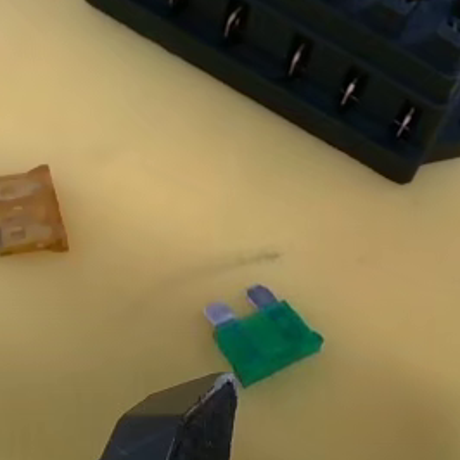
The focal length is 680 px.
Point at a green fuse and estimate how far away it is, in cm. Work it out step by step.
Pixel: (268, 341)
Endpoints: (219, 350), (297, 312)
Apparent size = √((297 − 219)² + (350 − 312)²) = 87 px
Actual size ≈ 1.7 cm
Distance from the camera = focal length × actual size / apparent size = 680 × 1.7 / 87 = 13.3 cm
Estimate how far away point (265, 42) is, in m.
0.16
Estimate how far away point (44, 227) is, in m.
0.12
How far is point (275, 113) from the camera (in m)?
0.17
